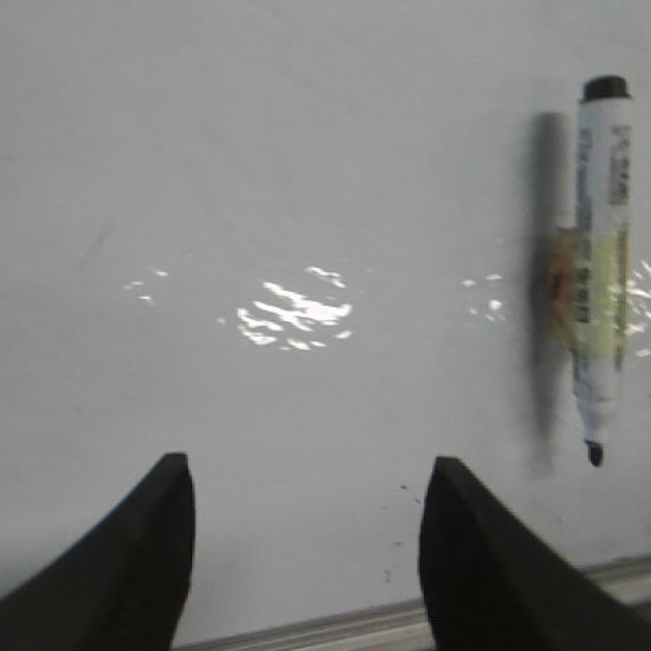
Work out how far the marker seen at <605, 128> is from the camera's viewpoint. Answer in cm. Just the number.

22.1

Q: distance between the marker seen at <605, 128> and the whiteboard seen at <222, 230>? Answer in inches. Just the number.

4.9

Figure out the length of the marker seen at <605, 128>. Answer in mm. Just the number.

130

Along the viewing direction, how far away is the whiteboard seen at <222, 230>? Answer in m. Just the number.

0.206

